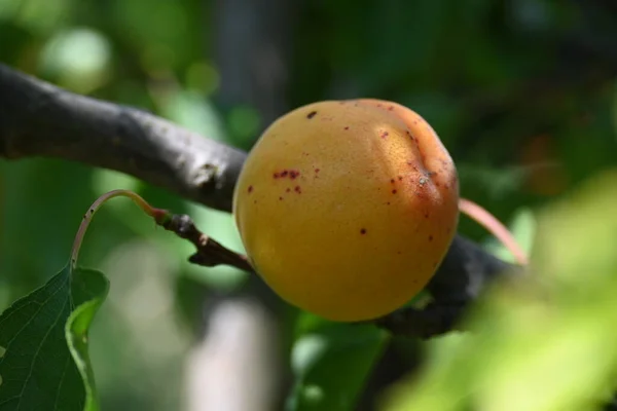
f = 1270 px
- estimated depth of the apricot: 24.3 centimeters
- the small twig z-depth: 26.5 centimeters
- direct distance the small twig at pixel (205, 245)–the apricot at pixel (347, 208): 3.7 centimeters
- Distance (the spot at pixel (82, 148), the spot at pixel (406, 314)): 8.1 centimeters
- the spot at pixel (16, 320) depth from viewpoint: 24.9 centimeters
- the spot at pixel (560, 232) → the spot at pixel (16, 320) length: 11.6 centimeters
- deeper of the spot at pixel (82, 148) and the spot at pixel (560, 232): the spot at pixel (82, 148)
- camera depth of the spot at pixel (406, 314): 28.6 centimeters
